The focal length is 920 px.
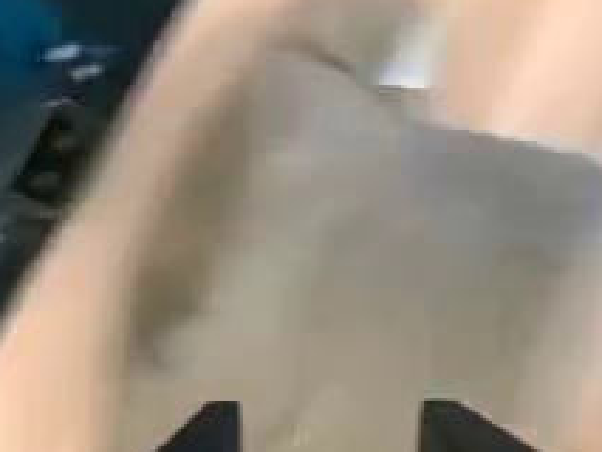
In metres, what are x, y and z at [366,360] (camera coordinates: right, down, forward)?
(0.025, 0.053, 0.360)

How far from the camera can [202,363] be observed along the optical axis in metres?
0.373

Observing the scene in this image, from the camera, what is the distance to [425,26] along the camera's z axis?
0.388 meters

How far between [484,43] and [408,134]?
1.88 inches

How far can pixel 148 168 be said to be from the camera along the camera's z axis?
39.5 centimetres

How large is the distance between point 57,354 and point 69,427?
32 millimetres

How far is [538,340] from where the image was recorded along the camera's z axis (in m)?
0.344

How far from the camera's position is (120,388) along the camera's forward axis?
14.86 inches

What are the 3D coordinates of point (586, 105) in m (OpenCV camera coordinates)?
(0.110, -0.046, 0.366)

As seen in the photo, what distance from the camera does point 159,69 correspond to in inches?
15.95

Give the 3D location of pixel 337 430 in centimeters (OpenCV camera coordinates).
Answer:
(1.4, 8.0, 35.6)

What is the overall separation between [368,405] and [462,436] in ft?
0.878

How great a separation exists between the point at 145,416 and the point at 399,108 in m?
0.163

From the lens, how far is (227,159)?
1.280 feet

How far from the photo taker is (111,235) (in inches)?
15.41

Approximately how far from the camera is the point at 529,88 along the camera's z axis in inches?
14.67
